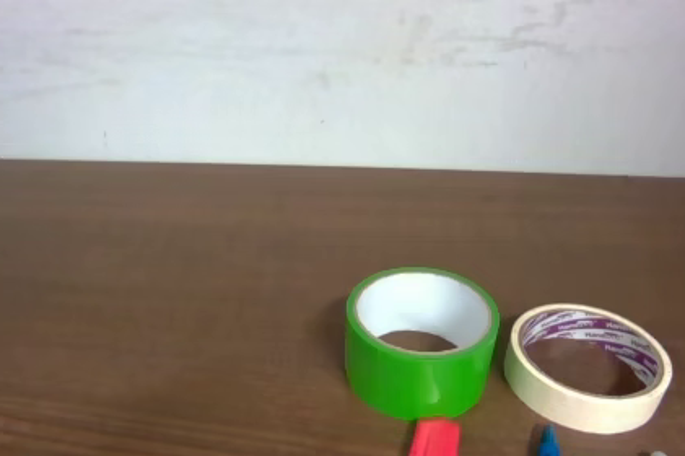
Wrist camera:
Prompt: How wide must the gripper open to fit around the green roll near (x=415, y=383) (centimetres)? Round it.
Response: About 8 cm

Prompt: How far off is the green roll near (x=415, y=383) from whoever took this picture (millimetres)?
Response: About 292 mm

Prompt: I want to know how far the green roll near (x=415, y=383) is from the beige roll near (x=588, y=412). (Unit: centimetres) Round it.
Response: About 10 cm

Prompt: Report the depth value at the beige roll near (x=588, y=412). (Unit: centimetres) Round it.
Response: About 29 cm

